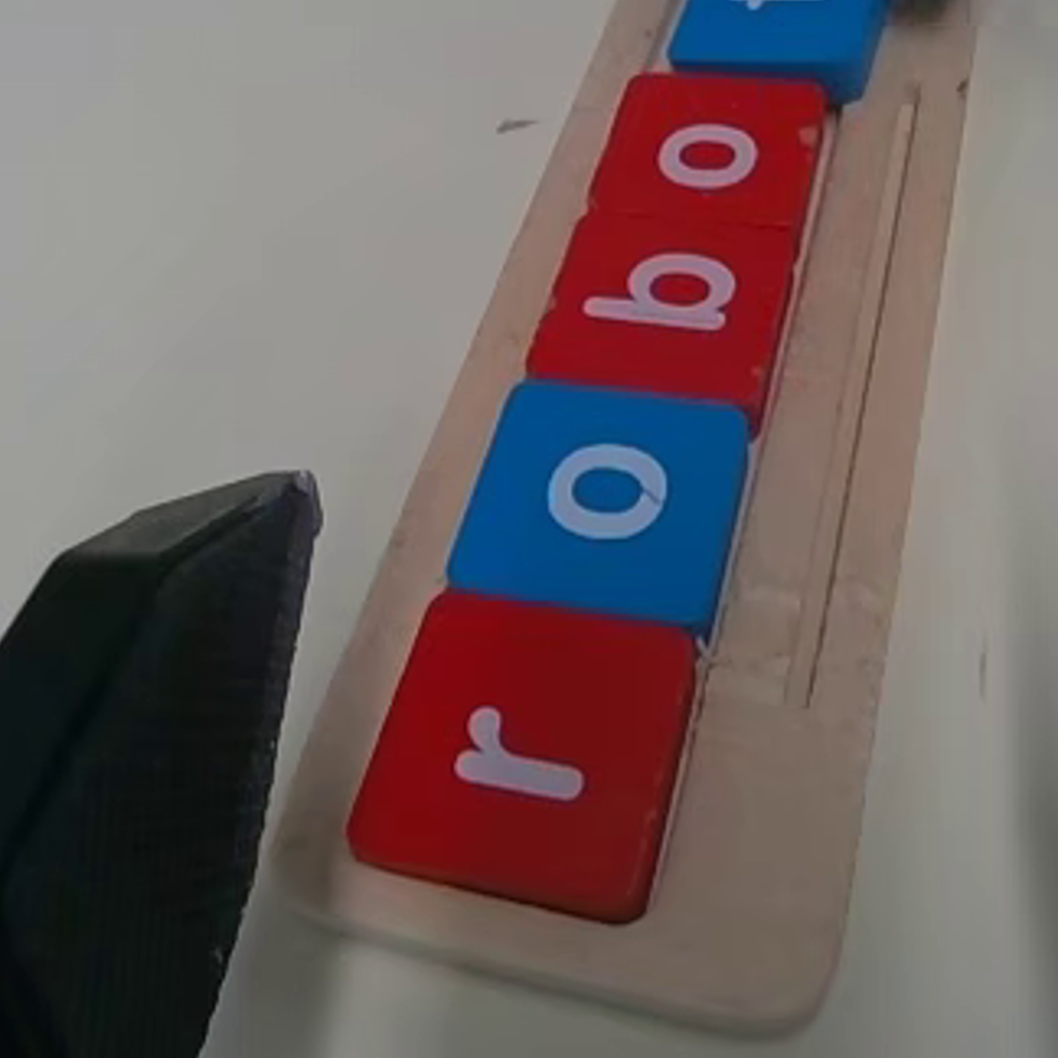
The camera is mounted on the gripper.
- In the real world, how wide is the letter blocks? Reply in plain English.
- The letter blocks is roughly 0.028 m across.
